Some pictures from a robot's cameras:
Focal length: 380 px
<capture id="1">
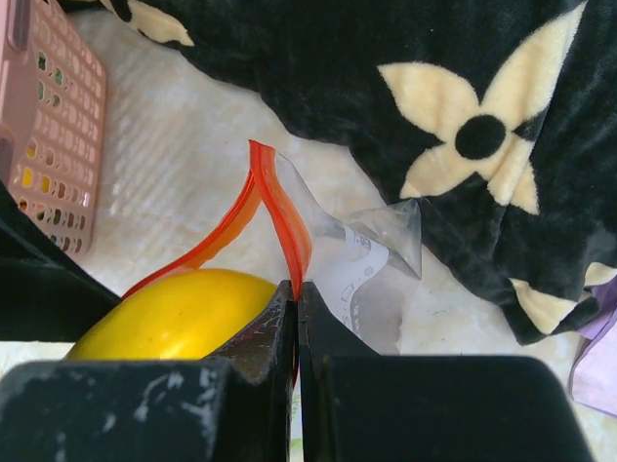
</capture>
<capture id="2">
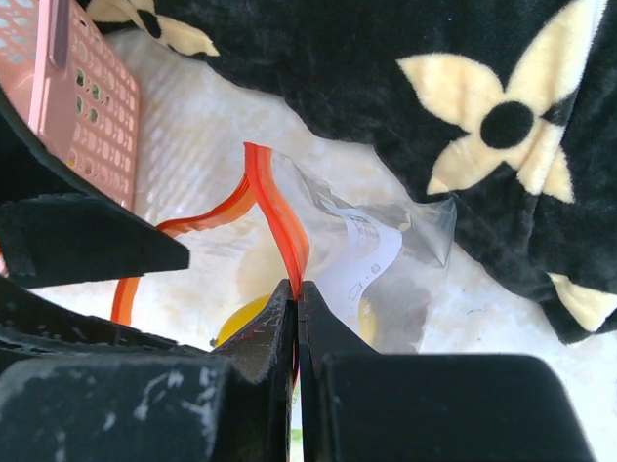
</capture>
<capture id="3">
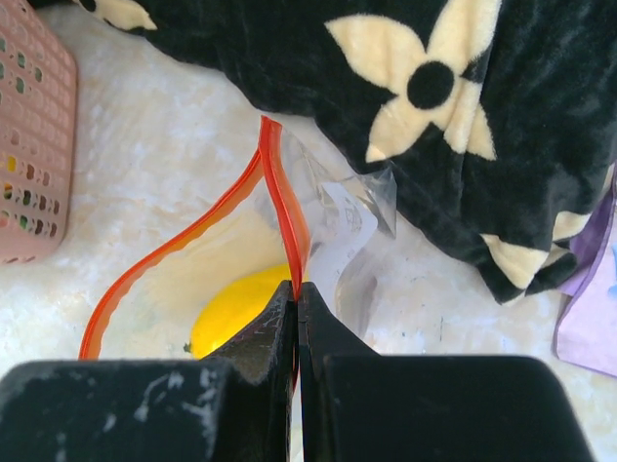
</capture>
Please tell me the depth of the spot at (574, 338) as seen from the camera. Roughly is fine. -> approximately 38 cm
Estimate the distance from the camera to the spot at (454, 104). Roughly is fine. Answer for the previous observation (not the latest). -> approximately 26 cm
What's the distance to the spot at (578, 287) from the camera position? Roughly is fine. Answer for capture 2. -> approximately 30 cm
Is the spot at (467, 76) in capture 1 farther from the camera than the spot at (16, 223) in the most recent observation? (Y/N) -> N
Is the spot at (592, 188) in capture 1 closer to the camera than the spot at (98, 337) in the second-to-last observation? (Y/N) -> N
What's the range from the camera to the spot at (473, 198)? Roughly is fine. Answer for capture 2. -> approximately 31 cm
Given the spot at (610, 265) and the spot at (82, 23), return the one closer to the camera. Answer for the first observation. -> the spot at (610, 265)
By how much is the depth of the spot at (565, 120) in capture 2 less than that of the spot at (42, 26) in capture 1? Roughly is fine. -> 4 cm
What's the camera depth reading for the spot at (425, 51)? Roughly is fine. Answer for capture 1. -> approximately 25 cm
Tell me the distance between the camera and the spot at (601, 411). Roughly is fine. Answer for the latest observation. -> approximately 38 cm
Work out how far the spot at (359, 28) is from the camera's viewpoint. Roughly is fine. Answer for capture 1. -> approximately 25 cm
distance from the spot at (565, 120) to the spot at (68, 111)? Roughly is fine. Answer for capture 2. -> approximately 34 cm
